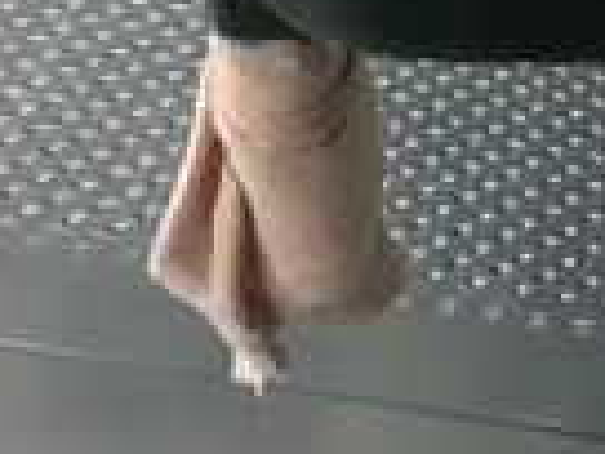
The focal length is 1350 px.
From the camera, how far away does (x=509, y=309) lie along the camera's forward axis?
58.5cm

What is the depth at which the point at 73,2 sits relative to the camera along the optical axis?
70.8cm

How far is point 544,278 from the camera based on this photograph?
1.963 ft

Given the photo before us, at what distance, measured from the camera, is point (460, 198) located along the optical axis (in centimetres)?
62.9

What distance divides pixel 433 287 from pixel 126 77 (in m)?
0.191

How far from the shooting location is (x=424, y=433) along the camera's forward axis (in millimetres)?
542

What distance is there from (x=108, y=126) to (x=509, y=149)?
19.0 centimetres

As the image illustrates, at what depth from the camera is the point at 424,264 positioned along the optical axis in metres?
0.600

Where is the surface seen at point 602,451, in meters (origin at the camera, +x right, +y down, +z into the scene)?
(0.121, 0.091, 0.538)

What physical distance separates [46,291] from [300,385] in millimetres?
115

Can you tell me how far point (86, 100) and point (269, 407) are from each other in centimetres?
19.5

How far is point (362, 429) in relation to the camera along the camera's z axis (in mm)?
543

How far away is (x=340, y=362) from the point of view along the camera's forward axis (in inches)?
22.22

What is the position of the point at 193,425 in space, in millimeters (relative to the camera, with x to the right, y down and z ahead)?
(-42, 77, 542)

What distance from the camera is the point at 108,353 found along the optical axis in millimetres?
564

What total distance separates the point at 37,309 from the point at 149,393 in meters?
0.063

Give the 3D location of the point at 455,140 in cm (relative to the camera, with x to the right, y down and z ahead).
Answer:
(7.4, -4.2, 65.4)
